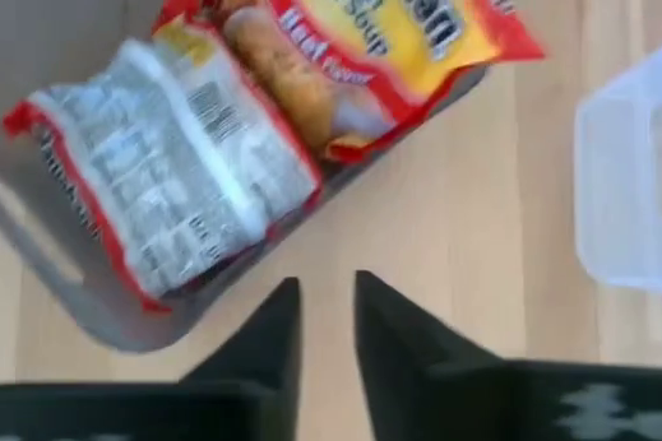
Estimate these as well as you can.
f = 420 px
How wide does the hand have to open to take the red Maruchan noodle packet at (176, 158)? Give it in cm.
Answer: 10.1 cm
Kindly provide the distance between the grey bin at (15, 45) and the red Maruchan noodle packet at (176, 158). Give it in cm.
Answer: 11.9 cm
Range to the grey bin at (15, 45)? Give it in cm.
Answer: 21.9 cm
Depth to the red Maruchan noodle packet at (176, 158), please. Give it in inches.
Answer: 7.4 in
